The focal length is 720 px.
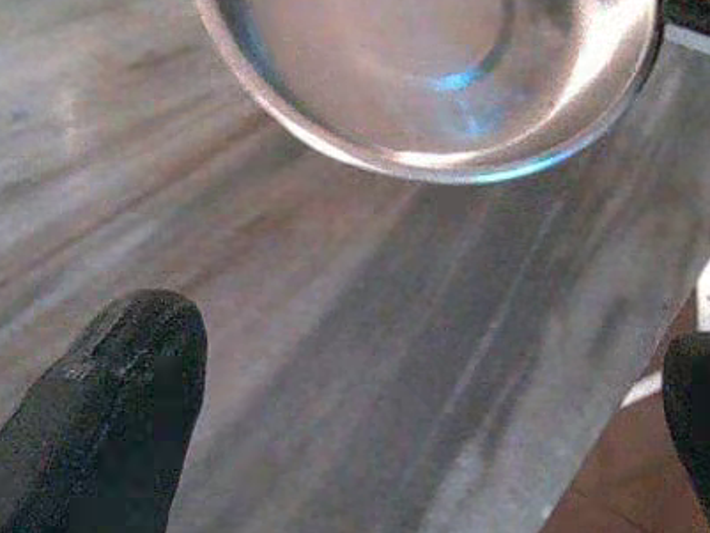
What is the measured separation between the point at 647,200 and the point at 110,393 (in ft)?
0.85

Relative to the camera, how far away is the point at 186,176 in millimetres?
266

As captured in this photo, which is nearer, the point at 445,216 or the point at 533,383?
the point at 533,383

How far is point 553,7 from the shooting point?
9.37 inches

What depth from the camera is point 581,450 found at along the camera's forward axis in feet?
0.61

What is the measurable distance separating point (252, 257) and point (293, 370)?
0.165ft

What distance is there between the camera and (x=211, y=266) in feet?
0.75

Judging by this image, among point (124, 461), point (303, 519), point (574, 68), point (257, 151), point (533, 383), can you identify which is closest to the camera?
point (124, 461)

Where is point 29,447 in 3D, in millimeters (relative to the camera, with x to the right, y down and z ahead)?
(-29, 16, 65)

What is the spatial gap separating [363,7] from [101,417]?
194 millimetres

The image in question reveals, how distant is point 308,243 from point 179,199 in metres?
0.05

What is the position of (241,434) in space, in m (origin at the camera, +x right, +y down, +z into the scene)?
(-0.028, 0.042, 0.179)

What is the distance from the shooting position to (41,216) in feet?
0.79

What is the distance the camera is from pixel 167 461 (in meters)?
0.09

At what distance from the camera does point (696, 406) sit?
3.58 inches

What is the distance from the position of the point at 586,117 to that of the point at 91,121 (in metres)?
0.19

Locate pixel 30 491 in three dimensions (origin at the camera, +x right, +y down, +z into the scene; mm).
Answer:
(-28, 19, 61)

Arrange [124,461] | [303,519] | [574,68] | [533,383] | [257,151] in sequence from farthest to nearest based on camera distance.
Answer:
1. [257,151]
2. [574,68]
3. [533,383]
4. [303,519]
5. [124,461]

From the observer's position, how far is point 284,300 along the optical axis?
0.721ft

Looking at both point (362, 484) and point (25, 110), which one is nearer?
point (362, 484)

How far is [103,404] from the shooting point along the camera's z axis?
71 millimetres

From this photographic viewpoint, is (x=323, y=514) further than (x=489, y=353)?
No

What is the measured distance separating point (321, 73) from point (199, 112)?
88 mm
